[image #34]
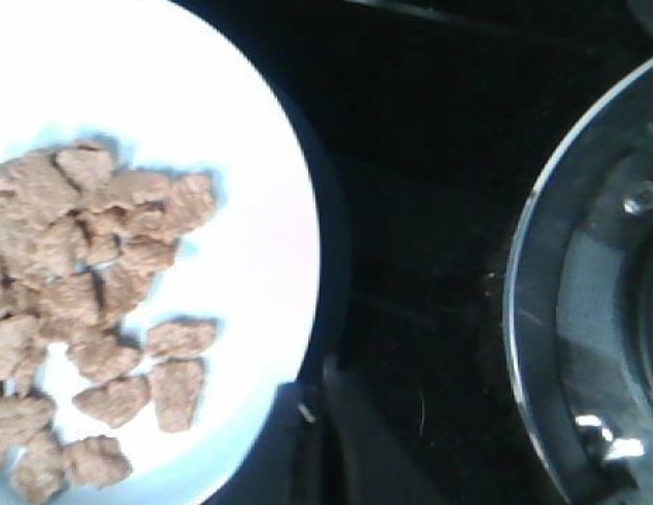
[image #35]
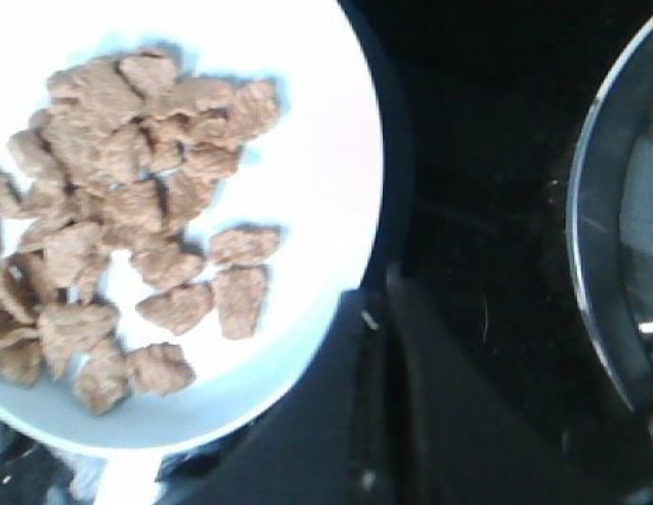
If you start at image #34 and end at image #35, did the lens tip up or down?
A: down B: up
A
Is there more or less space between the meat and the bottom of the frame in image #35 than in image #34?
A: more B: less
A
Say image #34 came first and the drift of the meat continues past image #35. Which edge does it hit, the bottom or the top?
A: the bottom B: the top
B
